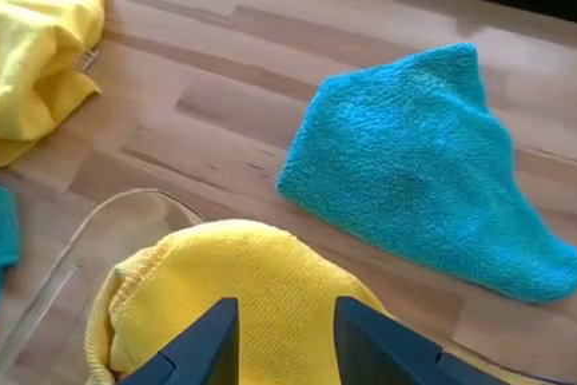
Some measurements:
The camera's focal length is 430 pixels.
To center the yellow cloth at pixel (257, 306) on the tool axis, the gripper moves 0.8 cm to the left and 2.9 cm down.
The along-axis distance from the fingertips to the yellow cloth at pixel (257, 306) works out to 5.8 cm.
